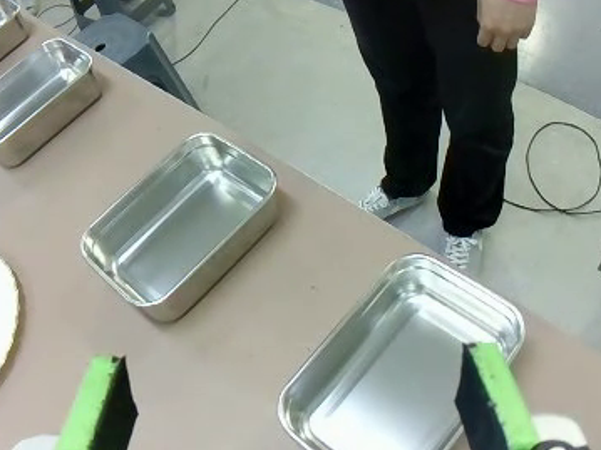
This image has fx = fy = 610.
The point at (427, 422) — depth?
It's roughly 471 mm from the lens.
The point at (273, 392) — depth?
It's roughly 508 mm from the lens.
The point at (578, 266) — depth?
It's roughly 1463 mm from the lens.
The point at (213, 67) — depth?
It's roughly 2183 mm from the lens.
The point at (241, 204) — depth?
It's roughly 626 mm from the lens.
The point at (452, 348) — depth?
It's roughly 501 mm from the lens.
